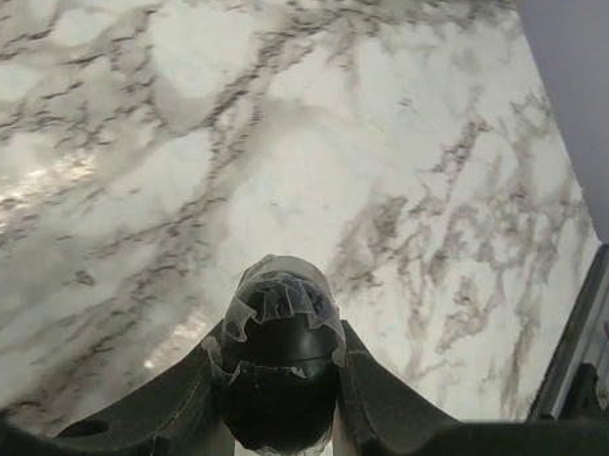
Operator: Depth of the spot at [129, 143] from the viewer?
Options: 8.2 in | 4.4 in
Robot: 8.2 in
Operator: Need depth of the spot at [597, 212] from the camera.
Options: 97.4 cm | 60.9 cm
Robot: 60.9 cm
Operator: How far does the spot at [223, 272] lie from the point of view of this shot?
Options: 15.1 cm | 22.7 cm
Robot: 22.7 cm
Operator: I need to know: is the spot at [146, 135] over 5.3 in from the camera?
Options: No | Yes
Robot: Yes
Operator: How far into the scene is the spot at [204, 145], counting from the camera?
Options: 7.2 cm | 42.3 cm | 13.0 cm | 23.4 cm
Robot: 23.4 cm
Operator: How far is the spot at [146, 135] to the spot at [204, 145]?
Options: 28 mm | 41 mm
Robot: 28 mm
